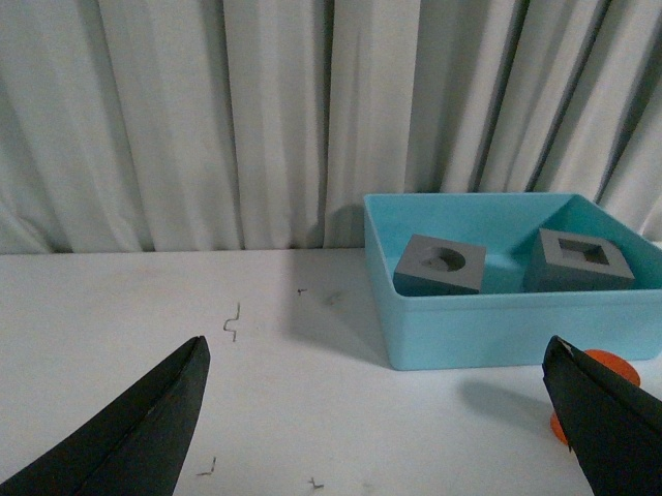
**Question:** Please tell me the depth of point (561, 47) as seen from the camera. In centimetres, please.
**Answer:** 49

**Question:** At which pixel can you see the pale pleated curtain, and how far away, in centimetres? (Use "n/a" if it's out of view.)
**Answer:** (208, 124), 52 centimeters

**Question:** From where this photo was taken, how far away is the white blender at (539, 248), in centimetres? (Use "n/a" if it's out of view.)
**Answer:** n/a

